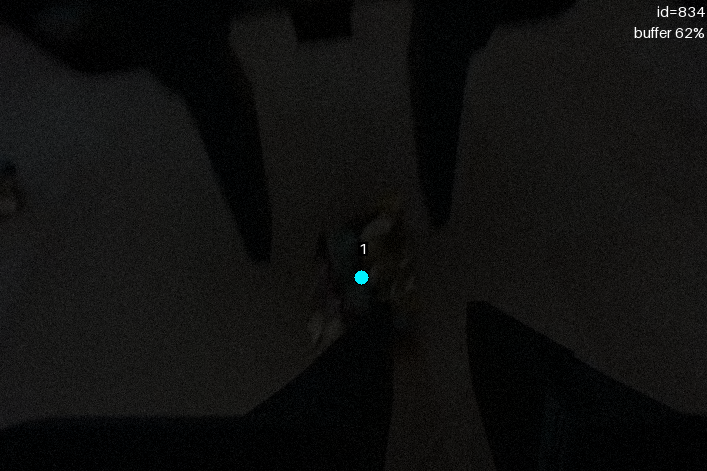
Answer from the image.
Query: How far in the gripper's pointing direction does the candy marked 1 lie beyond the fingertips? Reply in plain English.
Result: 0.6 in ahead.
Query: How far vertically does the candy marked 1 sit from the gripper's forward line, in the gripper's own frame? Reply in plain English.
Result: Should be 0.2 in up.
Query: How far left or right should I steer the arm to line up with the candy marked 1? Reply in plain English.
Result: 0.6 in to the left to line up with the candy marked 1.
